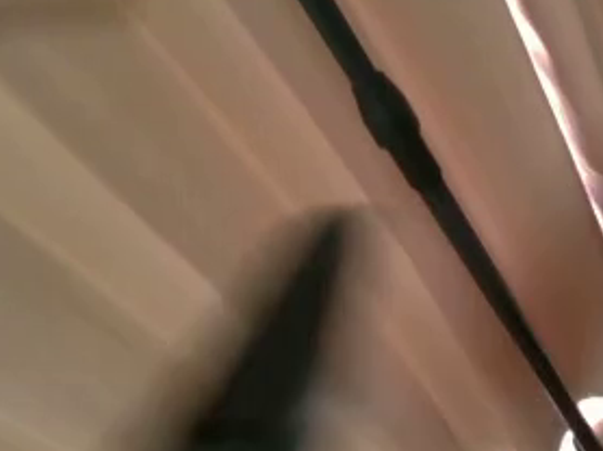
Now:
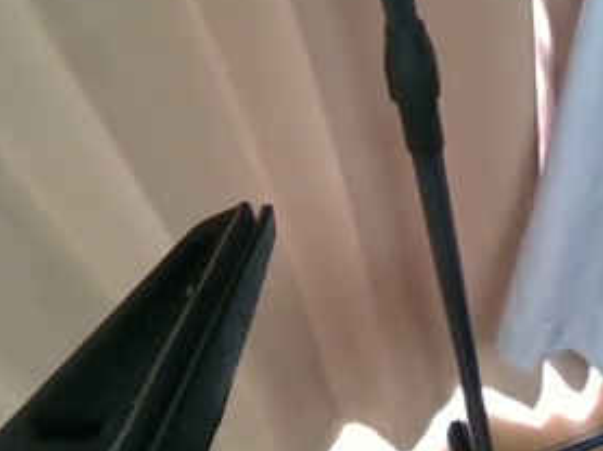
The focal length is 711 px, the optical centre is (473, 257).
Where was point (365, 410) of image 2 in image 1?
[493, 448]
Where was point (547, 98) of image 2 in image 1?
[560, 102]
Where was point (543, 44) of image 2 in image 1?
[537, 54]
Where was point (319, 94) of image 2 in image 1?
[345, 161]
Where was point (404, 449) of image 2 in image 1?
out of view
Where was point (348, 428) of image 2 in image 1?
out of view
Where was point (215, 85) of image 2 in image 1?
[257, 179]
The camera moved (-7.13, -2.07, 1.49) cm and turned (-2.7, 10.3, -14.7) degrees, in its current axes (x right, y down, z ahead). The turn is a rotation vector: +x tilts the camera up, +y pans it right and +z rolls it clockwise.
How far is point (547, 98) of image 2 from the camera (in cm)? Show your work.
Match in image 1: (560, 102)
Lens distortion: small
Without the rotation = (560, 102) rotated by (2.7, -10.3, 14.7) degrees = (474, 80)
Shift in x = 474 - 547 = -73 px
Pixels from centre = 474 - 473 = 1 px
Depth = (focal length * move right - pixels from centre * move ahead) / shift = (711 * (-7.13) - 1 * 1.49) / (-73) = (-5069.43 - 1.49) / (-73) = -5070.92 / (-73) = 69.5 cm
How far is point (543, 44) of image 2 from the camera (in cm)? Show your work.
Match in image 1: (537, 54)
Lens distortion: small
Without the rotation = (537, 54) rotated by (2.7, -10.3, 14.7) degrees = (464, 26)
Shift in x = 464 - 543 = -79 px
Pixels from centre = 464 - 473 = -9 px
Depth = (focal length * move right - pixels from centre * move ahead) / shift = (711 * (-7.13) - (-9) * 1.49) / (-79) = (-5069.43 - (-13.41)) / (-79) = -5056.02 / (-79) = 64.0 cm
